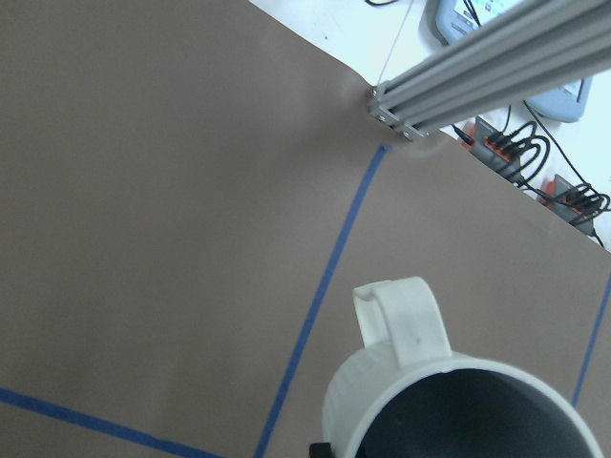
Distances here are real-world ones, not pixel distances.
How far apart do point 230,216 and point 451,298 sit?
273 millimetres

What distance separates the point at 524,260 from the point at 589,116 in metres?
0.374

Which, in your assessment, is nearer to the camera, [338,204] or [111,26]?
[111,26]

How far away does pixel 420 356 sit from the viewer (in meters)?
0.160

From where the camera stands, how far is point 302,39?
447 millimetres

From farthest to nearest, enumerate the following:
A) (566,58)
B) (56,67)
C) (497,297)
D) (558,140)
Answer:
(558,140)
(497,297)
(56,67)
(566,58)

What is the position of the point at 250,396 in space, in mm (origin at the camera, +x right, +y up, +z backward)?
(-53, -157, -422)

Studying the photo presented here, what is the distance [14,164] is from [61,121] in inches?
1.97

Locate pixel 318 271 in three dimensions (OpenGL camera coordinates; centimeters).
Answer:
(1.3, -4.1, -45.1)

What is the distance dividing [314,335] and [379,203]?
156 millimetres

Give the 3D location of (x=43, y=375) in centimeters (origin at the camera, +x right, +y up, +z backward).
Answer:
(-21.2, -11.7, -35.8)

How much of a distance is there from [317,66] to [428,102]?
12.0 cm

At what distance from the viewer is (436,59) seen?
370 mm

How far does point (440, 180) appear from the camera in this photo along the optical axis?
1.674 feet

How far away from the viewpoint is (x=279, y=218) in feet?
1.431

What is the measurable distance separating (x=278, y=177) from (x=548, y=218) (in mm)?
370

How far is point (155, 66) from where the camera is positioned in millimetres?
395

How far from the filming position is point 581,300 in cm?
59.5

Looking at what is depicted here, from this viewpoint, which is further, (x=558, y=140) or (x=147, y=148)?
(x=558, y=140)

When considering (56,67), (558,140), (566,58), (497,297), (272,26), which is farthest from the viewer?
(558,140)

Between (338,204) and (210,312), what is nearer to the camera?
(210,312)

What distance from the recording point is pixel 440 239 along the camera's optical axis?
0.509m

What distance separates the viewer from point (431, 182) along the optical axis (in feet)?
1.659
